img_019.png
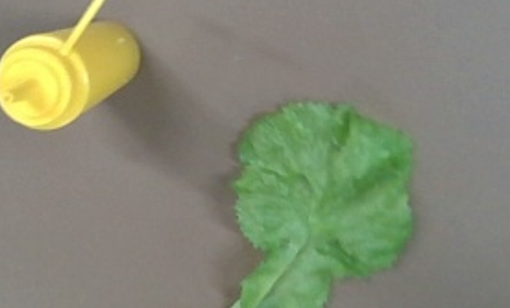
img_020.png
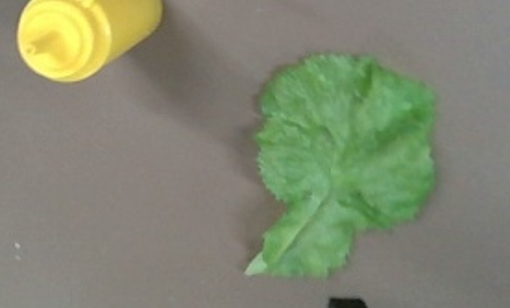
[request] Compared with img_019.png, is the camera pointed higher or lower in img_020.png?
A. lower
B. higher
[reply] A
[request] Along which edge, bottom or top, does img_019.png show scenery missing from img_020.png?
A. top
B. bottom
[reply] A
